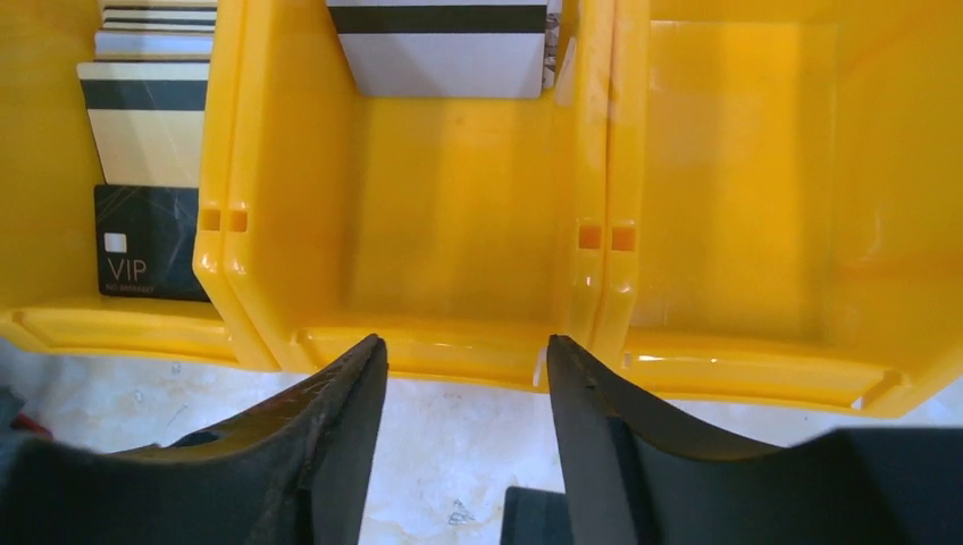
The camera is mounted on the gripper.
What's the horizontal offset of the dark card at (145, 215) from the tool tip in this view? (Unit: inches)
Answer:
left: 6.1in
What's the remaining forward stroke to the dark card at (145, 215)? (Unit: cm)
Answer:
8.9cm
